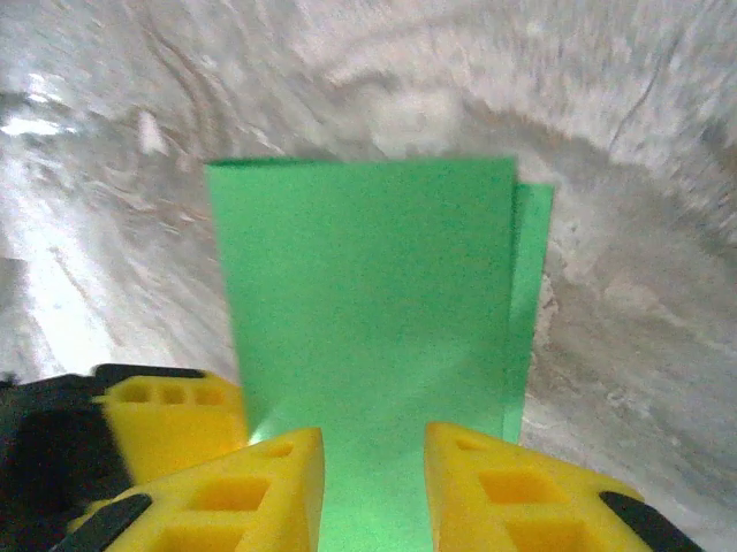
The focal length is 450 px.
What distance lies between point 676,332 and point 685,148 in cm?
3.1

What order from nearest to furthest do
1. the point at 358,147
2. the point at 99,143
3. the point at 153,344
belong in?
the point at 358,147, the point at 99,143, the point at 153,344

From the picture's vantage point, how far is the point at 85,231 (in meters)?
0.28

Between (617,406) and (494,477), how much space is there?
0.03 m

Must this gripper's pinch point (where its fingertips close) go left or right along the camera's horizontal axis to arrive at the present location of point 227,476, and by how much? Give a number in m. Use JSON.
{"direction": "left", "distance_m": 0.024}

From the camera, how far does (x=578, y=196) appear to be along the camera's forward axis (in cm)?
8.1

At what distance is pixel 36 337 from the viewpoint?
50.4cm

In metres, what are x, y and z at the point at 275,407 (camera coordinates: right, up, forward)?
(-0.031, -0.044, 0.150)

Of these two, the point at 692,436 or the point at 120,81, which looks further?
the point at 120,81

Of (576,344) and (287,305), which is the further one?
(287,305)

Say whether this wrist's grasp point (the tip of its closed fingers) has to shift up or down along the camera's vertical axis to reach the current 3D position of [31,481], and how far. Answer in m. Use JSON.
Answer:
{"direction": "down", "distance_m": 0.022}

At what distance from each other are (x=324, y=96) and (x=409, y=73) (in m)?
0.03

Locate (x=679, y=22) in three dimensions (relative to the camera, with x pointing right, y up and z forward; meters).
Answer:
(0.045, 0.037, 0.065)

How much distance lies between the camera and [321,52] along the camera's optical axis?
0.11 meters

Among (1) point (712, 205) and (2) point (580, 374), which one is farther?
(2) point (580, 374)

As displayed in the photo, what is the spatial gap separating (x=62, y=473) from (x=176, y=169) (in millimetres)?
112

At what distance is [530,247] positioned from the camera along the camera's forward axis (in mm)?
90

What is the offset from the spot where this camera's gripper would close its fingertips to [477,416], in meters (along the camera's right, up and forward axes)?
(0.025, 0.001, 0.017)

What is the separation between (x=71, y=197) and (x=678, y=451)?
323 mm

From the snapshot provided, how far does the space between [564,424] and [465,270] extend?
0.04 metres

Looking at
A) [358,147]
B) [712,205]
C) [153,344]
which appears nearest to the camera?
[712,205]

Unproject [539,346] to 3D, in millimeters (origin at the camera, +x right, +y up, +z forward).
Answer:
(36, -15, 95)

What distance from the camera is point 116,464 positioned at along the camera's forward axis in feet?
0.46

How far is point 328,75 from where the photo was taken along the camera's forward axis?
11.3cm

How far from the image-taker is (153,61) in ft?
0.55

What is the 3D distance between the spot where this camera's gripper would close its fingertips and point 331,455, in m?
0.06

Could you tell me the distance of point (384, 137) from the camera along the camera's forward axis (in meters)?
0.11
